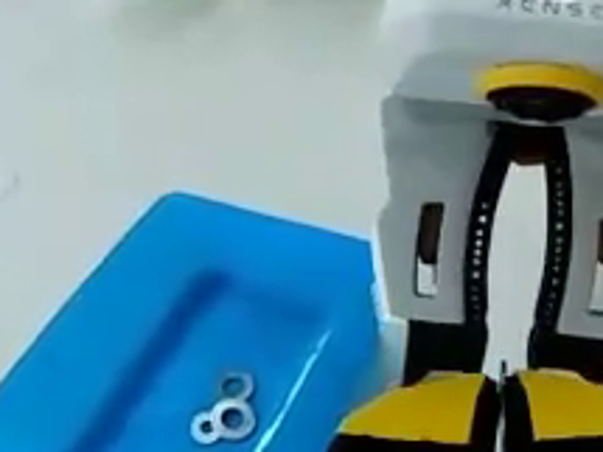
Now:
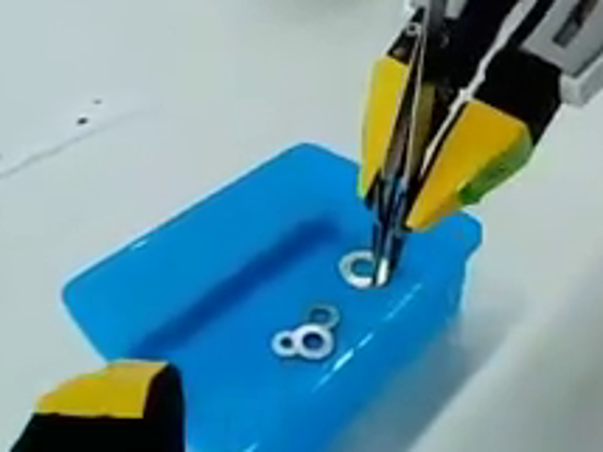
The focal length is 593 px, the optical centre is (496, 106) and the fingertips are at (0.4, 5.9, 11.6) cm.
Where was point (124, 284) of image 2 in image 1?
[24, 406]
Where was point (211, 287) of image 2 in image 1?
[115, 383]
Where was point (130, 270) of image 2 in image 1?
[26, 388]
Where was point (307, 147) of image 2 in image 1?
[176, 196]
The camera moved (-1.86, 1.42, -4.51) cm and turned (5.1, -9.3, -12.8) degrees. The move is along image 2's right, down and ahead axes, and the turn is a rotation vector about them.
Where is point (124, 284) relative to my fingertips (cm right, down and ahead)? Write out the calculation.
In image 1: (24, 406)
Lens distortion: too large to triangulate
Depth by eye: about 22.5 cm
Right of the camera: about -17.1 cm
Down from the camera: about 8.2 cm
From the fingertips = (right, down, depth) - fingertips = (-17.1, 8.2, 22.5) - (0.4, 5.9, 11.6) = (-17.5, 2.3, 10.9) cm
Between the fingers? no
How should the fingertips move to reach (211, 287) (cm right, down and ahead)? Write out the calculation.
In image 1: (115, 383)
Lens distortion: too large to triangulate
Depth by eye: about 27.3 cm
Right of the camera: about -14.8 cm
Down from the camera: about 9.5 cm
From the fingertips = (right, down, depth) - fingertips = (-14.8, 9.5, 27.3) - (0.4, 5.9, 11.6) = (-15.2, 3.6, 15.7) cm
Between the fingers? no
